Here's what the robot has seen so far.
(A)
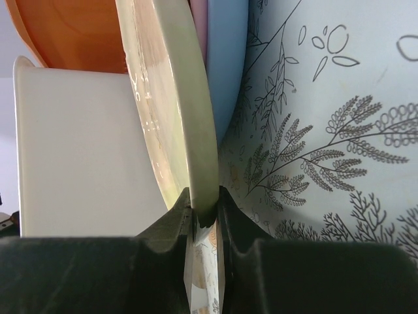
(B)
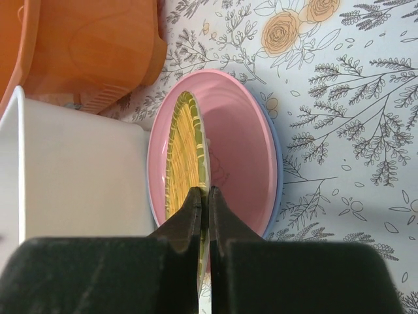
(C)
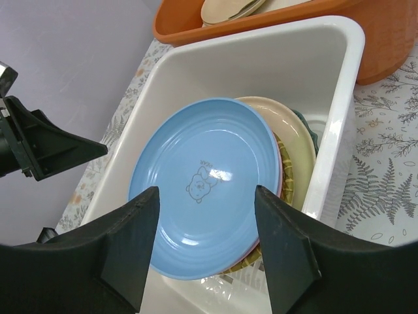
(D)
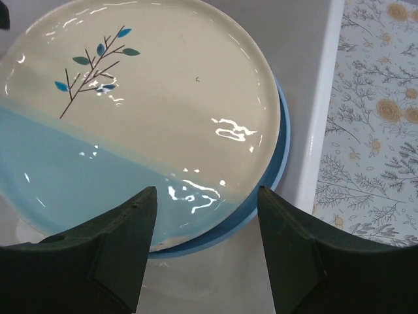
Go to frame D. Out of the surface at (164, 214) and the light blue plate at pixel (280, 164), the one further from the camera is the light blue plate at pixel (280, 164).
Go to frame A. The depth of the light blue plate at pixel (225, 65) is 0.108m.
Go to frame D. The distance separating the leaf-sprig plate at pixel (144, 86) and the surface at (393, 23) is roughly 0.482m.
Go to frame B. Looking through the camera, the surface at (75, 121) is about 0.282m away.
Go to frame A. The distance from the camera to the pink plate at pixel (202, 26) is 0.095m.
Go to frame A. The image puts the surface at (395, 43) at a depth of 0.061m.
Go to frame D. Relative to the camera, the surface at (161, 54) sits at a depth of 0.199m.
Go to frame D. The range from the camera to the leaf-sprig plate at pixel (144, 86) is 0.190m.
